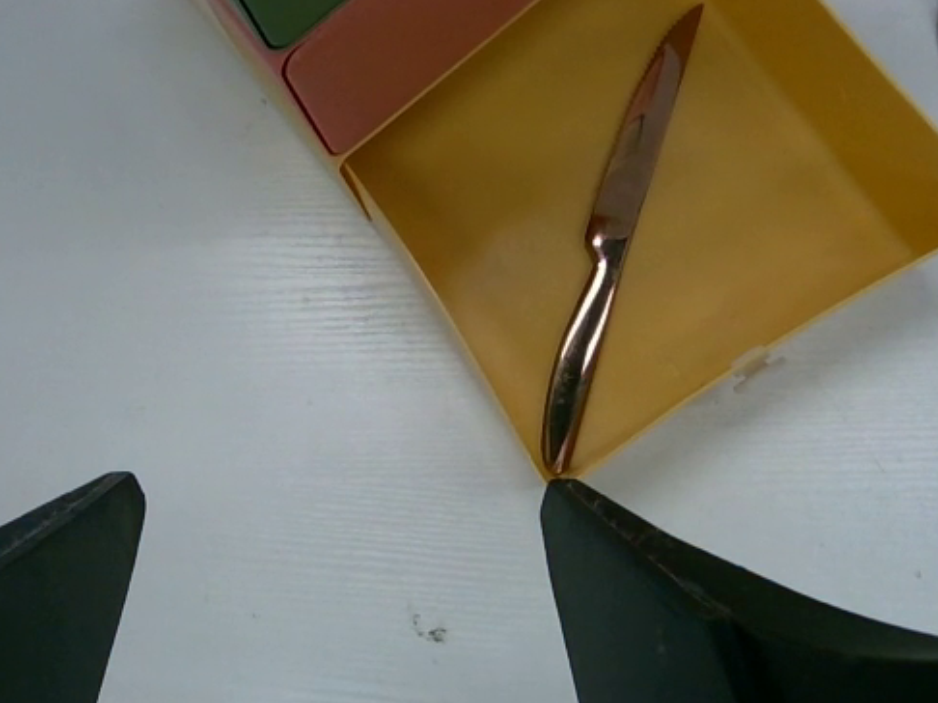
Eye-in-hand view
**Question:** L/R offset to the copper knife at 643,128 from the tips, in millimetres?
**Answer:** 127 right

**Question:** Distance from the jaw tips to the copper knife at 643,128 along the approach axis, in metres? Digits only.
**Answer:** 0.227

